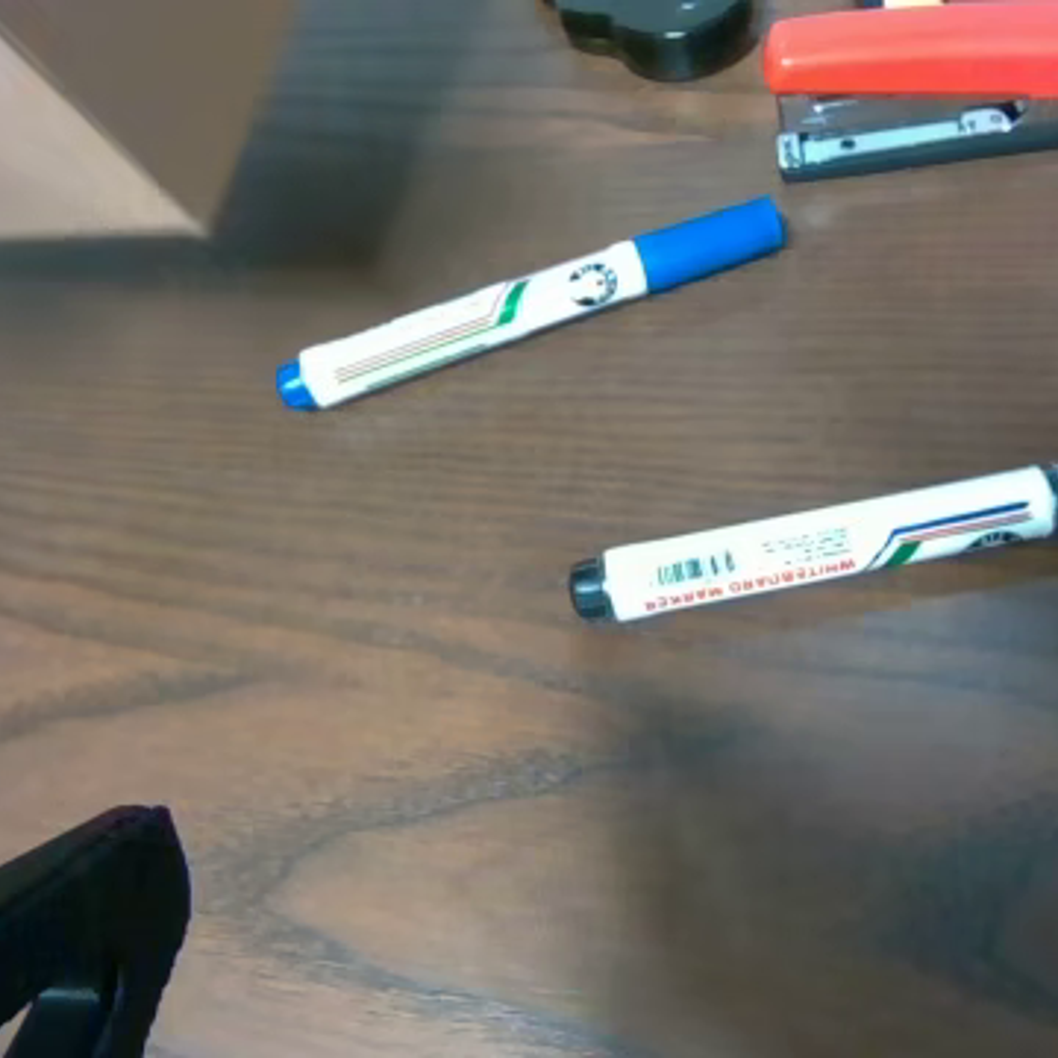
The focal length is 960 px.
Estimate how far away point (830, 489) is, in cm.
21.9
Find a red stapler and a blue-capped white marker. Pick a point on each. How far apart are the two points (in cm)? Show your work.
Red stapler: at (944, 83), depth ≈ 24.2 cm
Blue-capped white marker: at (677, 254), depth ≈ 24.8 cm
Gap in the image plane ≈ 8.0 cm
Depth gap = 24.8 - 24.2 = 0.6 cm
Distance = √(gap in the image plane² + depth gap²) = √(8.0² + 0.6²) = 8.0 cm
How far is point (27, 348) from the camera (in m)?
0.295
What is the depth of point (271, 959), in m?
0.188
